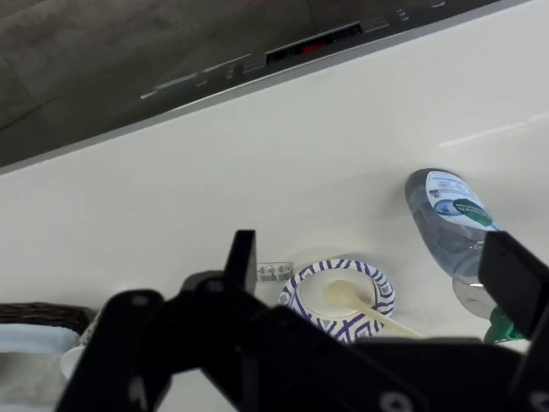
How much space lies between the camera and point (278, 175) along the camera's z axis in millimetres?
495

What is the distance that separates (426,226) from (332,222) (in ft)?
0.470

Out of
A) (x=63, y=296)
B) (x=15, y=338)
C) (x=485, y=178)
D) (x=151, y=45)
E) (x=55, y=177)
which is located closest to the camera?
(x=485, y=178)

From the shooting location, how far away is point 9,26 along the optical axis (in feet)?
4.208

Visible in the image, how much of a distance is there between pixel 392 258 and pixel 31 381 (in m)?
0.556

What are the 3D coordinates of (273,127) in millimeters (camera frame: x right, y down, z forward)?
(-1, -87, 465)

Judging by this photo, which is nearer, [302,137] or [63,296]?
[302,137]

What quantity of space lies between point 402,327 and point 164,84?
479 millimetres

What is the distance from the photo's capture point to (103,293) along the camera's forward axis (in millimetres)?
606

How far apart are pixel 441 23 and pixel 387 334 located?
15.54 inches

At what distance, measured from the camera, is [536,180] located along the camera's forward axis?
47.6cm

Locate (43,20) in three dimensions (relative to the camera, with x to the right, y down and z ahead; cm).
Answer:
(-68.1, -54.8, 126.9)

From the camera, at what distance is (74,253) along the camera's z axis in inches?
22.52

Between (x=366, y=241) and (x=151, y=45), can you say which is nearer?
(x=366, y=241)

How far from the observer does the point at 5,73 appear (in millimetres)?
1354

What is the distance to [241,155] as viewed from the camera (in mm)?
485

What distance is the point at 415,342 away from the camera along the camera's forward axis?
95 mm

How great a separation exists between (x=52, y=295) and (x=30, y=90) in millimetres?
1023

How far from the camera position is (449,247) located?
372mm

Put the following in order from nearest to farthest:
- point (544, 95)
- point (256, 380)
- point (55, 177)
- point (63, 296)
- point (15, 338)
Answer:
point (256, 380), point (544, 95), point (55, 177), point (15, 338), point (63, 296)

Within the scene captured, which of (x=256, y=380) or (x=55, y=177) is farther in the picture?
(x=55, y=177)

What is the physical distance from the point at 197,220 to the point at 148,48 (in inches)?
37.24

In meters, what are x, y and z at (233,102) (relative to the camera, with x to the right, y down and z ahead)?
(-0.044, -0.112, 0.455)
